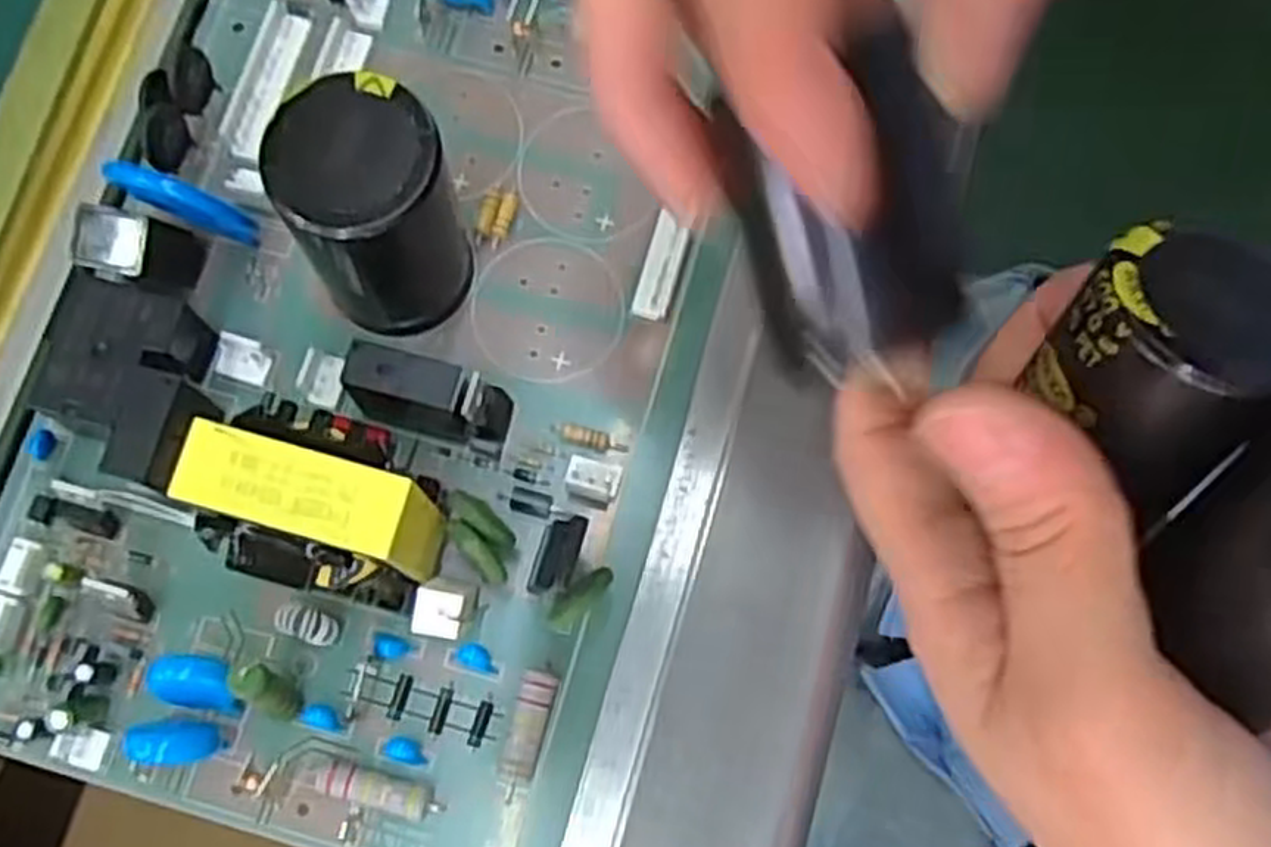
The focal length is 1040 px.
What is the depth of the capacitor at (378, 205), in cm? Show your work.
Edge pixels: (300, 87), (452, 319)
Real size ≈ 5.8 cm
Size in the image = √((452 - 300)² + (319 - 87)²) = 277 px
Distance = focal length · real size / size in the image = 1040 · 5.8 / 277 = 21.8 cm
